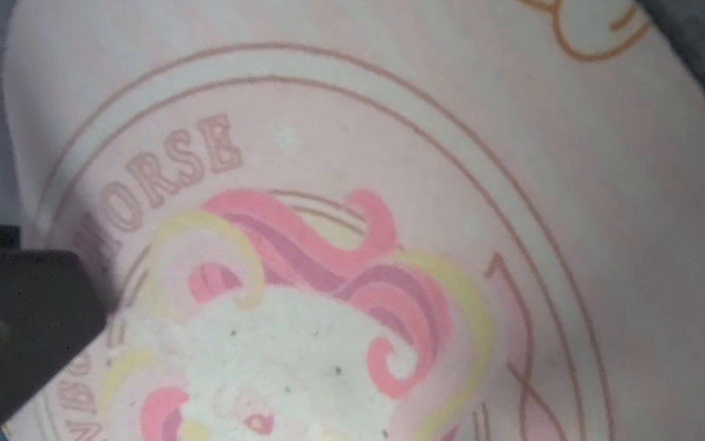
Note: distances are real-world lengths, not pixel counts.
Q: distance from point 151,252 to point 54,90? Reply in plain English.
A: Just about 3.7 cm.
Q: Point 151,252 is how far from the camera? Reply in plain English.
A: Maybe 13.5 cm.
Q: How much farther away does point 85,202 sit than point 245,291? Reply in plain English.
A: 2.3 cm.
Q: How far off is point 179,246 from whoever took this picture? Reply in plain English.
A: Around 12.9 cm.
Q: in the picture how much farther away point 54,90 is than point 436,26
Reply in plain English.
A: Point 54,90 sits 5.5 cm further back.
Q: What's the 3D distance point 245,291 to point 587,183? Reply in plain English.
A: They're about 7.0 cm apart.
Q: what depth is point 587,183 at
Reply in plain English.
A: Maybe 8.0 cm.
